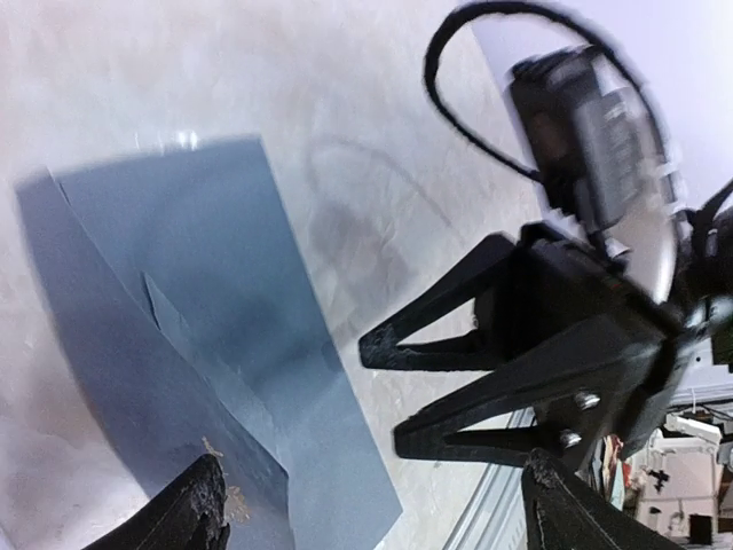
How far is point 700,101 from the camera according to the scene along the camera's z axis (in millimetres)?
405

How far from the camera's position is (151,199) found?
136 millimetres

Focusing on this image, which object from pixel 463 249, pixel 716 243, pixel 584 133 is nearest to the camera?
pixel 584 133

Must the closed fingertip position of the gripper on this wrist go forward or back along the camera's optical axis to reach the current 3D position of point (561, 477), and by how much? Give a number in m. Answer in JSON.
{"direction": "back", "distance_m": 0.020}

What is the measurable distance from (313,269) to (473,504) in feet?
0.768

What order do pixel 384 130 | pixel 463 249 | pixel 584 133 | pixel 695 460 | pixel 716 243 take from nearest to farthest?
pixel 584 133
pixel 716 243
pixel 384 130
pixel 463 249
pixel 695 460

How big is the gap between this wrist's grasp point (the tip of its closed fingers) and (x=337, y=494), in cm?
10.7

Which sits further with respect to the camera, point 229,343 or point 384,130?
point 384,130

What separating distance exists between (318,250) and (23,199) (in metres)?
0.137

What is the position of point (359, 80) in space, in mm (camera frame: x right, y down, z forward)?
(-6, -131, 250)

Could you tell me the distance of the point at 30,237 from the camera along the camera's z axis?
9.9cm

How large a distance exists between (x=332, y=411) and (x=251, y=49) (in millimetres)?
190

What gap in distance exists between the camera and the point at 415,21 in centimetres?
34.1

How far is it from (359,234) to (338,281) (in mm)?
34

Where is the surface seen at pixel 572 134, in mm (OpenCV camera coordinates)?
(56, -39, 97)

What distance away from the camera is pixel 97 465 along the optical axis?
10.4 cm

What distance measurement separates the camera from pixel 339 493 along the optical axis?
18.4 centimetres

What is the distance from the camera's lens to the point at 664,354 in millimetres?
106

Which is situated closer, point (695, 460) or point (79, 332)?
point (79, 332)

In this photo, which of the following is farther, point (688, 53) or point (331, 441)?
point (688, 53)

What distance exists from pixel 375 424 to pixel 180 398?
11.3 centimetres

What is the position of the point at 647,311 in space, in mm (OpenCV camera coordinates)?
(97, 12, 116)

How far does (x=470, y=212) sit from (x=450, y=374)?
146mm

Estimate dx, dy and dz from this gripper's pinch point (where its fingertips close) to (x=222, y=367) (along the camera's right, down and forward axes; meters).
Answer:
(-0.058, -0.015, 0.056)

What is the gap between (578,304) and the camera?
0.131 meters

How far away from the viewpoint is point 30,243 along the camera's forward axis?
0.099 meters

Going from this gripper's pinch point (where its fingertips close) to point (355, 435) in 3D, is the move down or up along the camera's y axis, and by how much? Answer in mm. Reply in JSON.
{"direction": "down", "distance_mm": 32}
